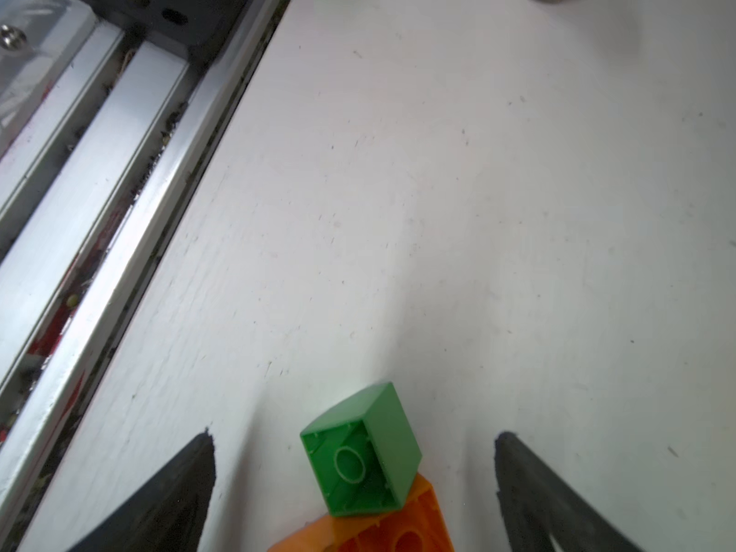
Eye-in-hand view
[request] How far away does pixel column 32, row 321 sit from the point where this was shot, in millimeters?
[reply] About 111 millimeters.
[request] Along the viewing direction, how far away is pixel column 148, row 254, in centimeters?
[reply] 13 centimeters or so.
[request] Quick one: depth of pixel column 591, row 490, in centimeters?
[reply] About 16 centimeters.
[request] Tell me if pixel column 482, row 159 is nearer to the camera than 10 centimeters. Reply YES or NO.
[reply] NO.
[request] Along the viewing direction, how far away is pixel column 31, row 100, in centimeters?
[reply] Pixel column 31, row 100 sits about 12 centimeters away.
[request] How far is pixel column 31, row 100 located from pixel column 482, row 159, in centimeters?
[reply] The distance is about 22 centimeters.
